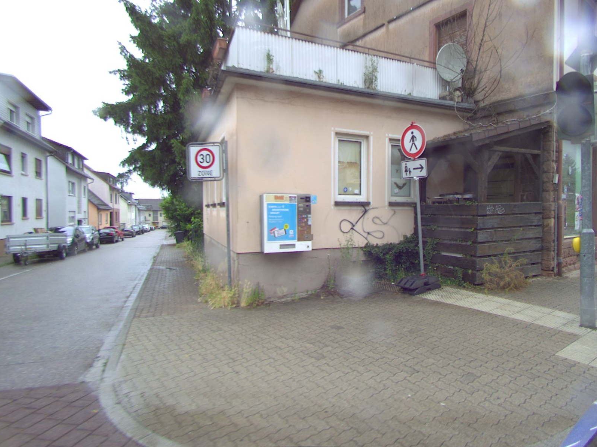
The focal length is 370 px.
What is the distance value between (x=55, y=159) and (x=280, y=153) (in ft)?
113

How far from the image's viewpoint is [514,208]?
7091mm

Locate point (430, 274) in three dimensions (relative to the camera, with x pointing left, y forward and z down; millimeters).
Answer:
(-2697, 7491, 1001)

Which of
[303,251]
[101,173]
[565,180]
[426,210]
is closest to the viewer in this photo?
[303,251]

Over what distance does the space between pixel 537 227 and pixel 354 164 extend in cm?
390

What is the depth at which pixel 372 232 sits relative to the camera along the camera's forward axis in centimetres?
784

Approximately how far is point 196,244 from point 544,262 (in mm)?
11840

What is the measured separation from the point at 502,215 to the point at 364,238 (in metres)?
2.66

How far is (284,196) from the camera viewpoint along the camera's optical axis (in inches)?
262

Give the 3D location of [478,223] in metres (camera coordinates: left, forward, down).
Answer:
(-3.35, 6.80, 0.00)

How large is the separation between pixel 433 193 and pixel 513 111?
2.32 m

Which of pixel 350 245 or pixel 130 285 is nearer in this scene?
pixel 350 245

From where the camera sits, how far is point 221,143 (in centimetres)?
691

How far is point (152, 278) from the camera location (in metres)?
10.4

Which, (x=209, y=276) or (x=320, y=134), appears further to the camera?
(x=209, y=276)

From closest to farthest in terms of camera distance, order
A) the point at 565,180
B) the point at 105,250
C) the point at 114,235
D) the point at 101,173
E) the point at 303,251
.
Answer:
the point at 303,251, the point at 565,180, the point at 105,250, the point at 114,235, the point at 101,173

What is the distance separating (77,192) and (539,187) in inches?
1668

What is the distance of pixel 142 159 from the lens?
1328 cm

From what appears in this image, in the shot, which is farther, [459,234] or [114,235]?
[114,235]

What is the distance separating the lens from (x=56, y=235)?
17.8m

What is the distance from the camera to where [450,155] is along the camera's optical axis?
8.65m

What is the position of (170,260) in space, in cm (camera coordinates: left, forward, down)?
(519, 1523, 143)

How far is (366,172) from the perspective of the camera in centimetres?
787
